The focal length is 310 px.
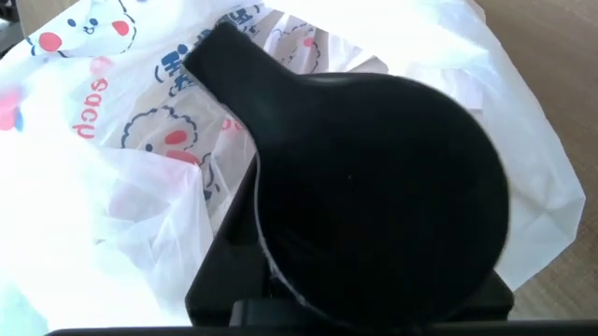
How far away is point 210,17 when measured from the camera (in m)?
0.27

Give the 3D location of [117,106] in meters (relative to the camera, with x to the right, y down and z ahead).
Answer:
(-0.147, -0.049, 0.248)

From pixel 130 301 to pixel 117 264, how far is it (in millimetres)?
22

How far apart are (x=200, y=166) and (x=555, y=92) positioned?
264mm

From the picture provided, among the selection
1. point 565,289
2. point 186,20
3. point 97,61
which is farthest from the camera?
point 186,20

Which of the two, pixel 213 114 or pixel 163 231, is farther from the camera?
pixel 213 114

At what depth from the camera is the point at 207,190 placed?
0.671 feet

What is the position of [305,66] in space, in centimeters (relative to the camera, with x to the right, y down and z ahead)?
(0.6, -8.4, 25.6)

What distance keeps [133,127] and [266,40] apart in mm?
134

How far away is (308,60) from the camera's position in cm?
25.6

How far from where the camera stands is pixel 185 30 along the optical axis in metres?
0.26

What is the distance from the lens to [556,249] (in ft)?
0.35

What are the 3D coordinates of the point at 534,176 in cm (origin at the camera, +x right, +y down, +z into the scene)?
(9.1, 0.4, 11.7)

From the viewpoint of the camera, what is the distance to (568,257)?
0.17m

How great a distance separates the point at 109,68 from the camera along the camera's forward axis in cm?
22.4

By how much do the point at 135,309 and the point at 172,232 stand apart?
4.5 cm

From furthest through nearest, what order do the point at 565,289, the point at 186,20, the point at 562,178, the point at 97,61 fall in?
1. the point at 186,20
2. the point at 97,61
3. the point at 565,289
4. the point at 562,178

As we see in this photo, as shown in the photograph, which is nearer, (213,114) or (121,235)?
(121,235)

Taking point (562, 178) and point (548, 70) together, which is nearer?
point (562, 178)

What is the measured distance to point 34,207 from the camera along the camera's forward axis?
17.5cm

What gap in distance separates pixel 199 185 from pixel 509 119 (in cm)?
17.4

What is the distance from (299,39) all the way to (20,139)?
20.3cm

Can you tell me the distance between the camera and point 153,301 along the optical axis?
0.17 metres
